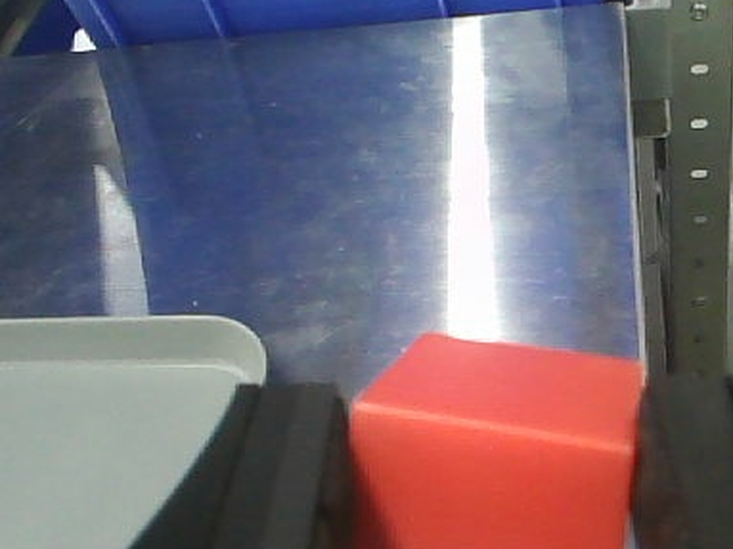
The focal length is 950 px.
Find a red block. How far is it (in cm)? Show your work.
Position in the image: (492, 448)
Endpoints: (358, 499), (624, 526)
Apparent size = sqrt((624 - 358)^2 + (526 - 499)^2) = 267 px
Physical size ≈ 3.0 cm
Distance = focal length * physical size / apparent size = 950 * 3.0 / 267 = 10.7 cm
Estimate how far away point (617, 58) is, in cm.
46.9
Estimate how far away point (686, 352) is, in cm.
86.8
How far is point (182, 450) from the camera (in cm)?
32.1
